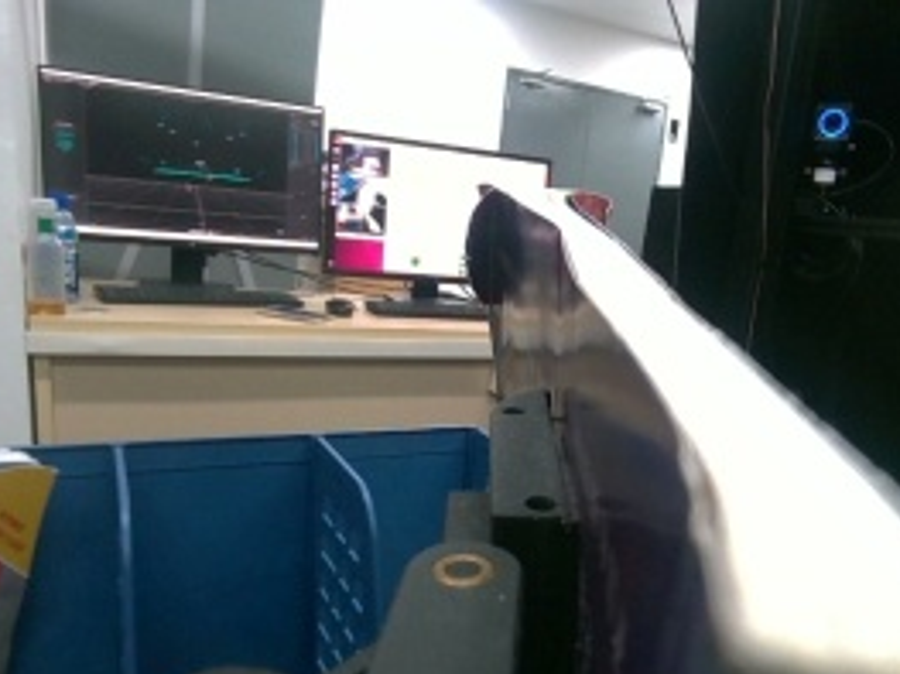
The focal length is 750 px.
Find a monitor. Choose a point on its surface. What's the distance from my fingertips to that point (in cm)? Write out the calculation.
Where the fingertips would meet: at (565, 459), depth ≈ 11.4 cm
Monitor: at (183, 165), depth ≈ 169.9 cm
Forward = object depth - fingertip depth = 169.9 - 11.4 = 158.5 cm
Right of the fingertips ≈ -74.4 cm
Down from the fingertips ≈ -57.1 cm
Straight-line distance = sqrt(forward^2 + right^2 + down^2) = sqrt(158.5^2 + (-74.4)^2 + (-57.1)^2) = 184.2 cm
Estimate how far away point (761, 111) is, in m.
1.523
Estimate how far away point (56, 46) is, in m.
1.784
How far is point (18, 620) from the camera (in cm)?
29.8
